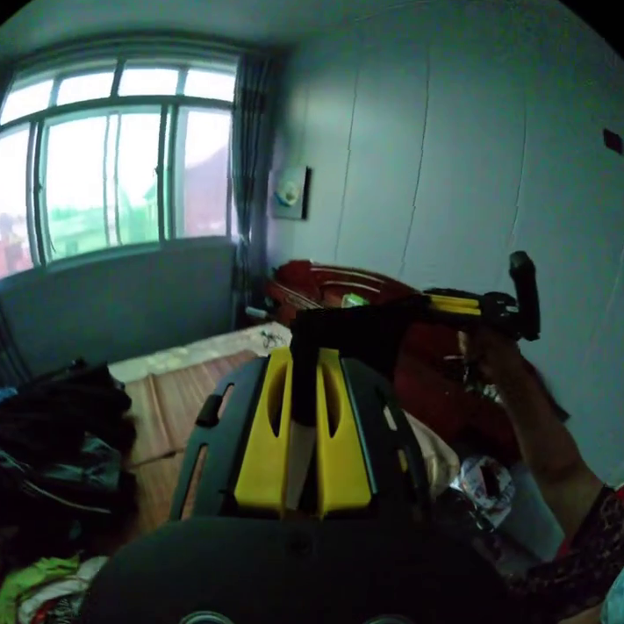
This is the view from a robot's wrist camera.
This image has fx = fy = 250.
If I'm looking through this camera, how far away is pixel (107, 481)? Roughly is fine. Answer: About 0.68 metres
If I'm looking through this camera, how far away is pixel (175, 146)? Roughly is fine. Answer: About 2.25 metres
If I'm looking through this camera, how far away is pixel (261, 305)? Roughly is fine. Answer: About 3.10 metres
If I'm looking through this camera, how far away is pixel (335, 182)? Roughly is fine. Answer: About 2.23 metres
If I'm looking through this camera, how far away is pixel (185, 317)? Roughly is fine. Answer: About 2.85 metres
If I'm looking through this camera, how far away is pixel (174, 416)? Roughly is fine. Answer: About 1.34 metres
